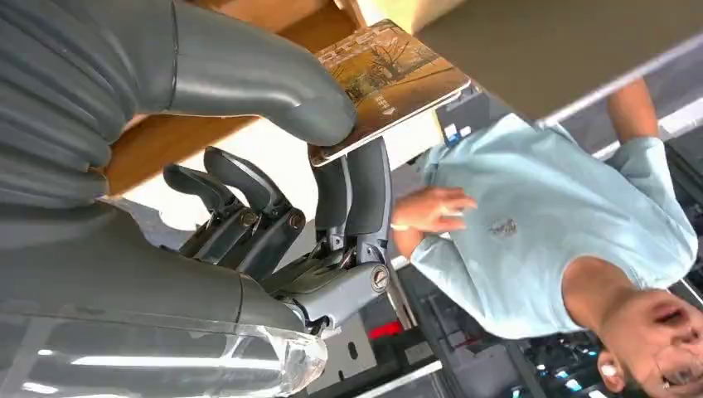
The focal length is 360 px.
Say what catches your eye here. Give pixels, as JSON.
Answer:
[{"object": "card", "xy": [390, 79]}]

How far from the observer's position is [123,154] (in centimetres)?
24.5

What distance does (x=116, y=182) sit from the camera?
0.775ft
